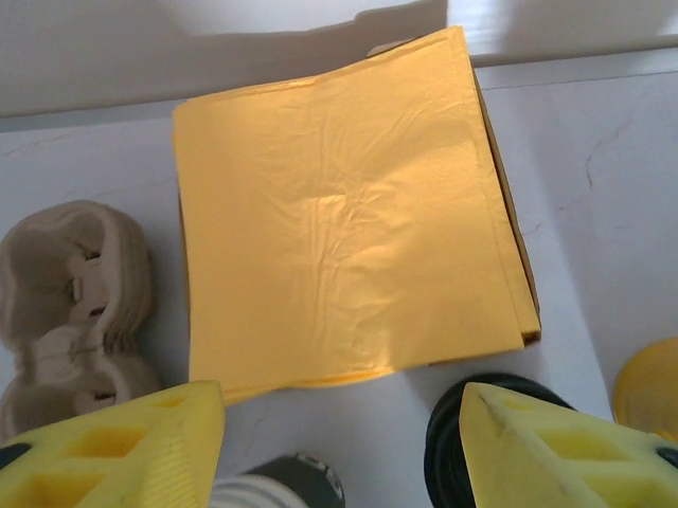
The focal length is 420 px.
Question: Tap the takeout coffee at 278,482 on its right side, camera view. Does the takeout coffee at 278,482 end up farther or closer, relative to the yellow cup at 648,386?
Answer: farther

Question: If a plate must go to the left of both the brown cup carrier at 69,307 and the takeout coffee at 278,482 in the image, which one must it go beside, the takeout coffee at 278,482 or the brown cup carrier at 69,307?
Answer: the brown cup carrier

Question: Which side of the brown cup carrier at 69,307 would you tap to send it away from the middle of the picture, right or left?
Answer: right

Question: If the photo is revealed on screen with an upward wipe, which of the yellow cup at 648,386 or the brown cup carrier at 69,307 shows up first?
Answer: the yellow cup

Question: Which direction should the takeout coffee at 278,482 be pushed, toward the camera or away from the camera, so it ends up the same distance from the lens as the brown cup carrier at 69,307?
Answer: away from the camera

